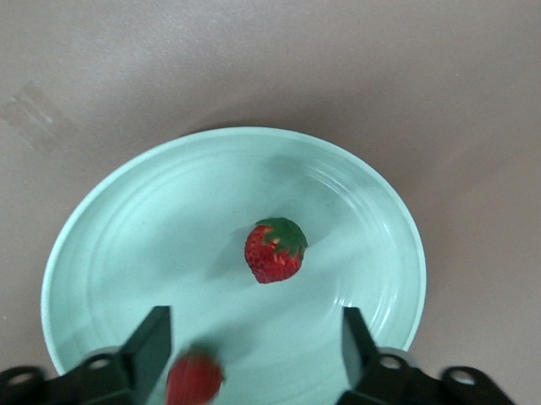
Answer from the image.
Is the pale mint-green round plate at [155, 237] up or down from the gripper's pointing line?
You'd move up.
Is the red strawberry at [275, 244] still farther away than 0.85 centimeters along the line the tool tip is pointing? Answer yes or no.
Yes.
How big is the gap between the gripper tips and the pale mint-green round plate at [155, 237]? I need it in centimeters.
7.2 centimeters, roughly.
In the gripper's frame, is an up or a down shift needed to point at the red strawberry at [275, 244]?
It's up.
